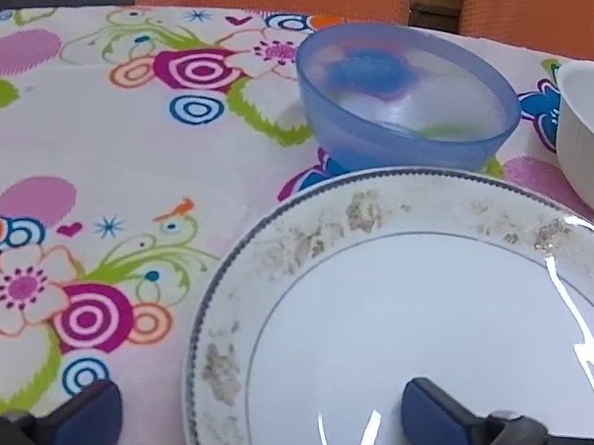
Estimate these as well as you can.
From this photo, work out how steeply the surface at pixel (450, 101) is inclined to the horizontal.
52°
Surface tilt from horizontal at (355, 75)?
65°
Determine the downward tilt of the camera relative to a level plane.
45°
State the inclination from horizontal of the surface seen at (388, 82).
58°
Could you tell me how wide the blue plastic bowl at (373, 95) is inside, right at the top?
9 centimetres
